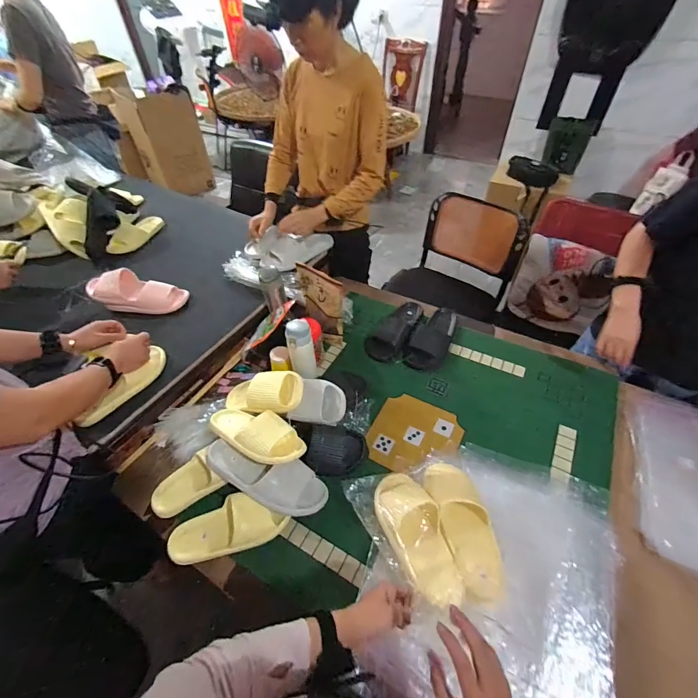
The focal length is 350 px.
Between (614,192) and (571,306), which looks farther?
(614,192)

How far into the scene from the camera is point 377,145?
1.033 m

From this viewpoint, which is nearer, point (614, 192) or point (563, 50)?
point (563, 50)

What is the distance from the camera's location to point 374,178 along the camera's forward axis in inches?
42.16

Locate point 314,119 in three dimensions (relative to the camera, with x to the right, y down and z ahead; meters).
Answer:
(-0.103, -0.688, 1.044)

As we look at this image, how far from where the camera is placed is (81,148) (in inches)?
63.26

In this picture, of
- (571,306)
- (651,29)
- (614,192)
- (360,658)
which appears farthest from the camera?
(614,192)

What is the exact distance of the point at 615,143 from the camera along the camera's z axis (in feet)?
5.595

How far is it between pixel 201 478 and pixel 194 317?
0.524m

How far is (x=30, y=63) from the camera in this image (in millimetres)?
1416

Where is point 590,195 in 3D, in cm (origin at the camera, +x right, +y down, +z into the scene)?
(128.3, -81.7, 185.1)

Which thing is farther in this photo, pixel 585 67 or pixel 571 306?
pixel 585 67

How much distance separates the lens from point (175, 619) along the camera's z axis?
107.5 cm

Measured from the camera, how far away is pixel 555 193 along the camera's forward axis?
6.005ft

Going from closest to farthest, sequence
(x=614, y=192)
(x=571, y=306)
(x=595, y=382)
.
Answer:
(x=595, y=382)
(x=571, y=306)
(x=614, y=192)

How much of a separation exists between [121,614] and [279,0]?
1.699m

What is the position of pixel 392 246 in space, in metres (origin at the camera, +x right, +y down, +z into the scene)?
(0.301, -0.709, 2.406)

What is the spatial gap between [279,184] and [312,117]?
253mm

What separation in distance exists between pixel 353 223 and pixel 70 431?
98.1 centimetres

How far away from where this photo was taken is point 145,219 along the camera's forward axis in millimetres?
1301

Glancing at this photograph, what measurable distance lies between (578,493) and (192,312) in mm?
1111

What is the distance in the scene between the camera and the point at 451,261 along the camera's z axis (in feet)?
6.974

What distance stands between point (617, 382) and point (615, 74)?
5.207 ft
